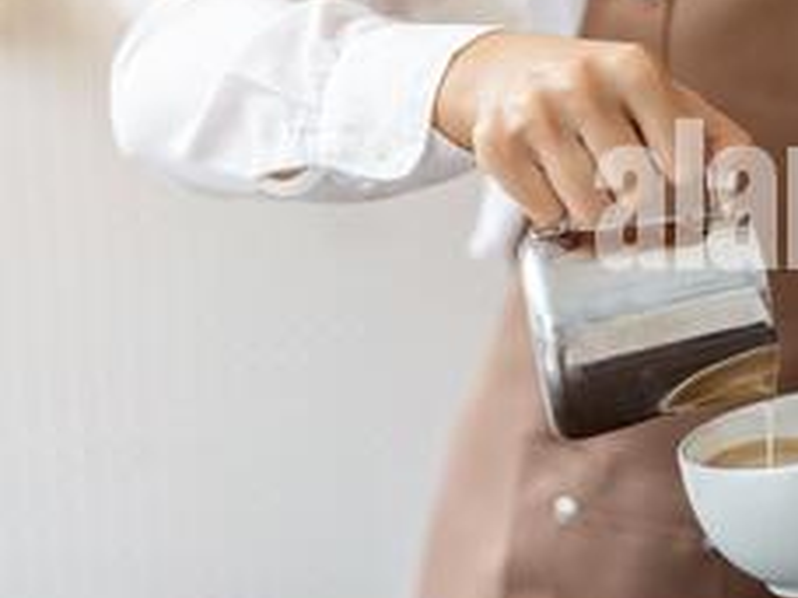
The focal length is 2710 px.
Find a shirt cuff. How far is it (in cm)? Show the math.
Location: (386, 103)
Edge pixels: (337, 173), (442, 26)
Span in pixels = √((442 - 337)² + (173 - 26)²) = 181 px
True span ≈ 7.1 cm
Depth = focal length × true span / span in pixels = 2710 × 7.1 / 181 = 106.3 cm
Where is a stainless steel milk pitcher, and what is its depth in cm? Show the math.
Location: (649, 323)
Edge pixels: (533, 337), (771, 309)
Span in pixels = √((771 - 533)² + (337 - 309)²) = 240 px
True span ≈ 9.1 cm
Depth = focal length × true span / span in pixels = 2710 × 9.1 / 240 = 102.8 cm
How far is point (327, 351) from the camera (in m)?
1.189
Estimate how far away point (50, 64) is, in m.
1.128
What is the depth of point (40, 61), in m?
1.126
